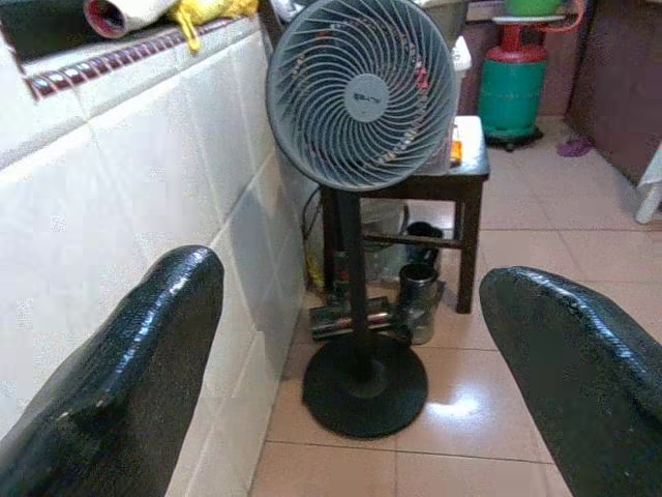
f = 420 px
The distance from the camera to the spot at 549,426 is 8.1 centimetres.
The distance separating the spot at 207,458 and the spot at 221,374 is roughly 11.6 centimetres.
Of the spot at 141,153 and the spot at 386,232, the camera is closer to the spot at 141,153.
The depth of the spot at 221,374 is 64.6 centimetres.
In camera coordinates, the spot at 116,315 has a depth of 7.0 centimetres.
